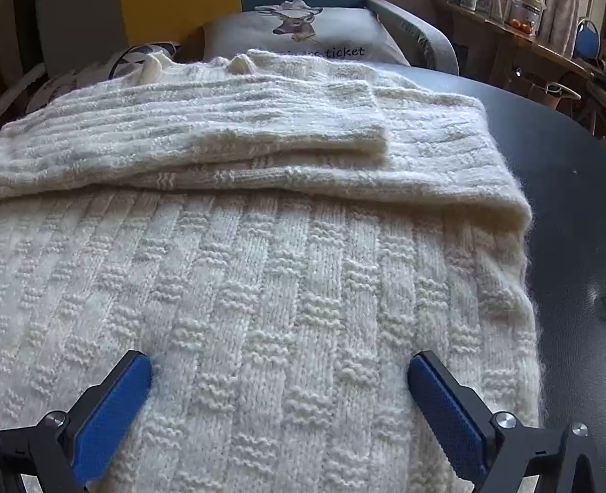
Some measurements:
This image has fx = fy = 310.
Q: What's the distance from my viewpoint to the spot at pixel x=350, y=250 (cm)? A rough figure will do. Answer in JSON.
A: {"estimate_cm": 13}
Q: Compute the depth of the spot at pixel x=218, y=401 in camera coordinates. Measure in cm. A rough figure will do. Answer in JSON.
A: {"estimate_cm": 9}
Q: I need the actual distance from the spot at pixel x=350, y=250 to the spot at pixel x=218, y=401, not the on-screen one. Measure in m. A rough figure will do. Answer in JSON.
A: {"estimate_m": 0.08}
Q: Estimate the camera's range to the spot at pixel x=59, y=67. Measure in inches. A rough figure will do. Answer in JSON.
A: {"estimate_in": 28}
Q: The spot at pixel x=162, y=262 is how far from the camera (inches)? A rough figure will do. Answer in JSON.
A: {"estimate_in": 5}
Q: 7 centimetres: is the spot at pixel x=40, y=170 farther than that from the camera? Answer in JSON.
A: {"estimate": true}
